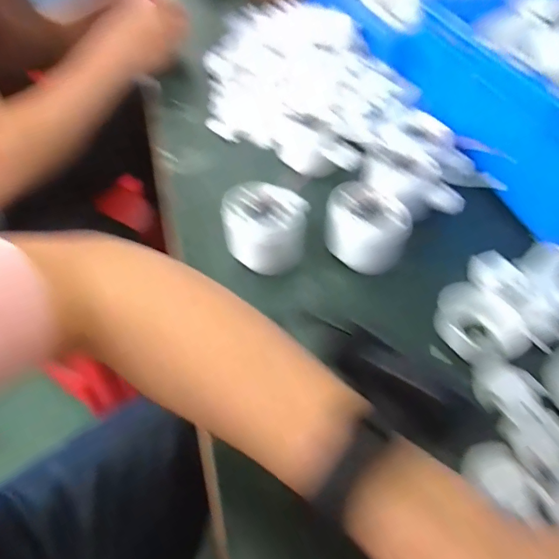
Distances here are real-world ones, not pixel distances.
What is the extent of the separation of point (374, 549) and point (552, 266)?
30.2 cm

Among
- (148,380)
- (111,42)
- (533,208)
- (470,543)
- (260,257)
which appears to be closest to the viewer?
(470,543)

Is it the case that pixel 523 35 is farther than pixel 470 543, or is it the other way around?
pixel 523 35

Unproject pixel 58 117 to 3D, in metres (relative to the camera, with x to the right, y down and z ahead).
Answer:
(-0.258, -0.190, 0.499)

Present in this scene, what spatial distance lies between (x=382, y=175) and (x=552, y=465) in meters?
0.269

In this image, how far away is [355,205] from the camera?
36.6 centimetres

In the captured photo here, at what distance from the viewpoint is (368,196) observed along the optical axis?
37.6 centimetres

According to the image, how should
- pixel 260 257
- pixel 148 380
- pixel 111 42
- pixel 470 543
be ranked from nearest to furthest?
1. pixel 470 543
2. pixel 148 380
3. pixel 260 257
4. pixel 111 42

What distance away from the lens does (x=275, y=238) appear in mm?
347

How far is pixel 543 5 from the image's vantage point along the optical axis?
50.5 centimetres

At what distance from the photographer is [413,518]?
0.153m

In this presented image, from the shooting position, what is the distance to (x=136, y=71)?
55.5 cm

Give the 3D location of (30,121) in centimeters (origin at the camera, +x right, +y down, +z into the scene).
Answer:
(-28.6, -18.2, 49.0)

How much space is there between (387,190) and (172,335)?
0.277 meters

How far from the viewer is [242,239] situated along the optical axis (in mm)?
356

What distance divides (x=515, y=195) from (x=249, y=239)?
273 millimetres

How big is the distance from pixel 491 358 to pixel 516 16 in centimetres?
43.8

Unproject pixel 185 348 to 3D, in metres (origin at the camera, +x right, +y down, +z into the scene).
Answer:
(-0.043, 0.032, 0.196)

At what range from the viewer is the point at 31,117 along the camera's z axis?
490 mm

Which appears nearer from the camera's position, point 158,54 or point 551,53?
point 551,53

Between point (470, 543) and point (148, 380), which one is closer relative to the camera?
point (470, 543)

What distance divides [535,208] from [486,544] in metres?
0.352

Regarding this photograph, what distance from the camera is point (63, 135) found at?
20.29 inches
